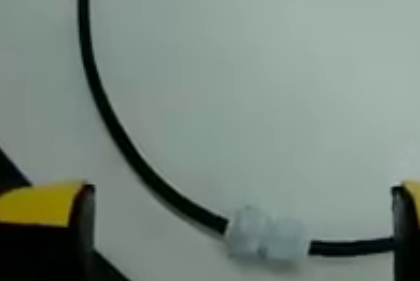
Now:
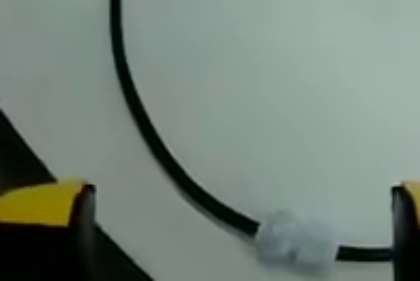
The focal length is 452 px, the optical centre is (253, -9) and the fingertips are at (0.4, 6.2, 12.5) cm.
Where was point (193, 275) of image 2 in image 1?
[168, 275]
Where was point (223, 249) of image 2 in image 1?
[195, 248]
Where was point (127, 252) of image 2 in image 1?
[102, 253]
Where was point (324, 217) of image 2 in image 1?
[297, 214]
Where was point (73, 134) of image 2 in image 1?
[48, 143]
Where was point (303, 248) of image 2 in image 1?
[272, 245]
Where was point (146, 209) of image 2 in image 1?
[120, 211]
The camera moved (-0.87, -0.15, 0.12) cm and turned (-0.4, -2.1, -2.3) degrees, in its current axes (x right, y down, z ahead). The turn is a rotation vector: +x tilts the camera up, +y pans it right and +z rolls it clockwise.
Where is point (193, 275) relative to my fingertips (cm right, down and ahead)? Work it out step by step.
In image 1: (168, 275)
Lens distortion: too large to triangulate
Depth ≈ 16.3 cm
Right of the camera ≈ -2.5 cm
Down from the camera ≈ 12.0 cm
Offset = (right, down, depth) - fingertips = (-2.5, 12.0, 16.3) - (0.4, 6.2, 12.5) = (-2.9, 5.8, 3.8) cm
Between the fingers? no
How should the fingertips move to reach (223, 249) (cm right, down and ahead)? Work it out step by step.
In image 1: (195, 248)
Lens distortion: too large to triangulate
Depth ≈ 16.7 cm
Right of the camera ≈ -1.2 cm
Down from the camera ≈ 10.8 cm
Offset = (right, down, depth) - fingertips = (-1.2, 10.8, 16.7) - (0.4, 6.2, 12.5) = (-1.6, 4.6, 4.2) cm
Between the fingers? no
